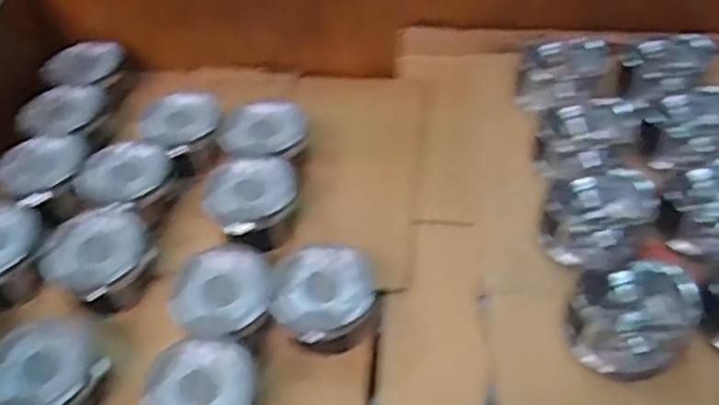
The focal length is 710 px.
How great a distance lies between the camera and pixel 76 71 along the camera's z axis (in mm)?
879

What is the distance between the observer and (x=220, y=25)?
0.907m

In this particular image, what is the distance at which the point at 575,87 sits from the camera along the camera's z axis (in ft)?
2.510

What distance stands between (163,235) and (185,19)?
1.025ft

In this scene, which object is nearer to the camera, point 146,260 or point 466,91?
point 146,260

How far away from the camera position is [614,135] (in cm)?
70.6

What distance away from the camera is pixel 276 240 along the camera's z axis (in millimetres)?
737

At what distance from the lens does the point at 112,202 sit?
2.409 feet

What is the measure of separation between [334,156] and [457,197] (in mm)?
187

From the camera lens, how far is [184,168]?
0.800 meters

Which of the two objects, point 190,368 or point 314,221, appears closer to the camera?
point 190,368

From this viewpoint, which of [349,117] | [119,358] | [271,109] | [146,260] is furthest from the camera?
[349,117]

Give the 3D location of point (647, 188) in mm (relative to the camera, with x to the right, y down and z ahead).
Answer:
(258, -13, 636)

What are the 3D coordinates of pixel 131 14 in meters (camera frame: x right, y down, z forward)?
(-0.291, -0.240, 0.907)

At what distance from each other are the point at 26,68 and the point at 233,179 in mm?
347

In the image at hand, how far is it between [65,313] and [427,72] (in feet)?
1.650

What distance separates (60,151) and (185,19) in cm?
24.1

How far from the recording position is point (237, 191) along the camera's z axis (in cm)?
72.9

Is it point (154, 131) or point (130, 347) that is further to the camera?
point (154, 131)

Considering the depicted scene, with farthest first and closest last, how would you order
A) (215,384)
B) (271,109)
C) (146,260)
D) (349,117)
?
(349,117)
(271,109)
(146,260)
(215,384)

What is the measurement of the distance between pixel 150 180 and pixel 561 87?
0.455 m

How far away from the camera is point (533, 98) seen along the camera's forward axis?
30.85 inches

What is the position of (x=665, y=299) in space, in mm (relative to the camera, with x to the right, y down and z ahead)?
(255, 81, 592)
